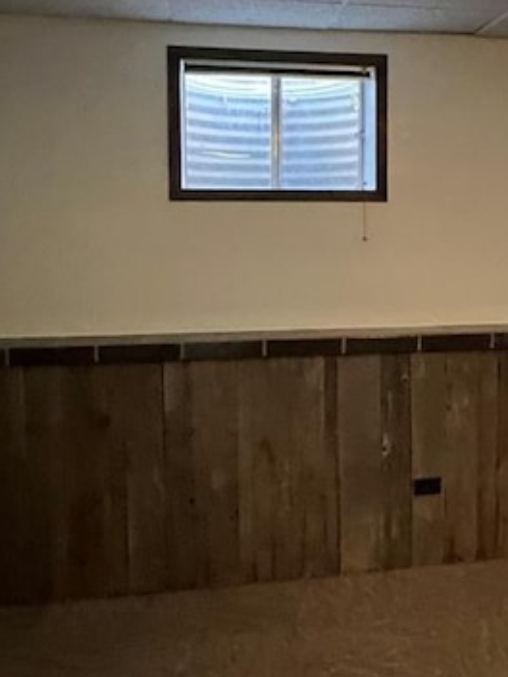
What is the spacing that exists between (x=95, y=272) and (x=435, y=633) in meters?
1.90

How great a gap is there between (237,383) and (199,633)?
920mm

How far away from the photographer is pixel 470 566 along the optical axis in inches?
126

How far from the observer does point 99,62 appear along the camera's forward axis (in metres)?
2.95

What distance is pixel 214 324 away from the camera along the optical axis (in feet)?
10.3

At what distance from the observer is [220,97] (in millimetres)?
3089

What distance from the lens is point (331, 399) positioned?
10.1ft

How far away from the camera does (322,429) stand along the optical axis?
121 inches

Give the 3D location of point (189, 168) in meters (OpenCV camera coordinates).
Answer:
(-0.26, -0.73, 3.09)

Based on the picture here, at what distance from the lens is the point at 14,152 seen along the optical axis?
2979mm

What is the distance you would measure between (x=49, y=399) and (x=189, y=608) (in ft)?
3.18

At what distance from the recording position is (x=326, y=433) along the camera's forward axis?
3.09 meters

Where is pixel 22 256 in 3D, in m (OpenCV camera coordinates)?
(-0.92, -0.34, 3.04)

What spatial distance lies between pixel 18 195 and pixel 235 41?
1.08 meters

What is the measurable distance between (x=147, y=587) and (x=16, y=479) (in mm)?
672

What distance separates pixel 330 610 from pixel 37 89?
2333 mm

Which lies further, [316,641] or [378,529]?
[378,529]

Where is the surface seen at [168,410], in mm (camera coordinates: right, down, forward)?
(-330, 274, 3015)

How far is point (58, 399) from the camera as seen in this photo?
9.73 feet
